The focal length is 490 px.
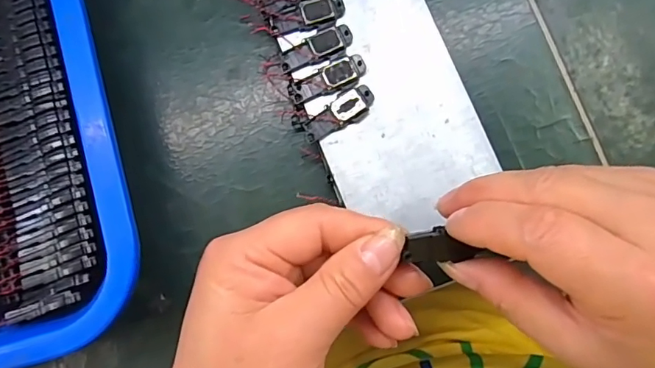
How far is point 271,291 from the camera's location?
18.1cm

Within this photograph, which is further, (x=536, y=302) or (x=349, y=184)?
(x=349, y=184)

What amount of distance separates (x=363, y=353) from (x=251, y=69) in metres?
0.204

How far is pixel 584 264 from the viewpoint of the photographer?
15.0 cm

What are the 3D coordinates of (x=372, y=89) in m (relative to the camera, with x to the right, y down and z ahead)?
(0.023, -0.048, 0.253)

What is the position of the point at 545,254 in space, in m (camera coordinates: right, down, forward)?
(0.069, 0.022, 0.157)

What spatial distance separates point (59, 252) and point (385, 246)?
15.3 centimetres

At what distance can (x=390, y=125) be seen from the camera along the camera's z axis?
251 mm

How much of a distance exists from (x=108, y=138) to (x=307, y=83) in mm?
98

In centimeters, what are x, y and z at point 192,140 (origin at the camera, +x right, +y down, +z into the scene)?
(-7.3, -2.4, 26.7)

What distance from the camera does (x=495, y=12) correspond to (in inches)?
10.77

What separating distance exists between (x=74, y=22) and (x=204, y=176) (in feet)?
0.309

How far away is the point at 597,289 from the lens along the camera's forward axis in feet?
0.490

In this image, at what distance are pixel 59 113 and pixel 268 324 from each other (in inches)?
5.88

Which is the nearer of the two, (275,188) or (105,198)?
(105,198)

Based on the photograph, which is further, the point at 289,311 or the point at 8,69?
the point at 8,69

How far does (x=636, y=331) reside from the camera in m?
0.150

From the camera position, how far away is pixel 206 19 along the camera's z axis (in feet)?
0.914

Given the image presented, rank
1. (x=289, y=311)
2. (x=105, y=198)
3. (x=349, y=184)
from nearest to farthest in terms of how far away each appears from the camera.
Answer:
(x=289, y=311) → (x=105, y=198) → (x=349, y=184)

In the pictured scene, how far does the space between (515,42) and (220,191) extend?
180 millimetres

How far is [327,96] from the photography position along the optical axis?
0.251m

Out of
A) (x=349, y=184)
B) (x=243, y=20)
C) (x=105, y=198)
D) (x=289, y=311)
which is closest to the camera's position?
(x=289, y=311)

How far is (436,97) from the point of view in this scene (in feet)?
0.829
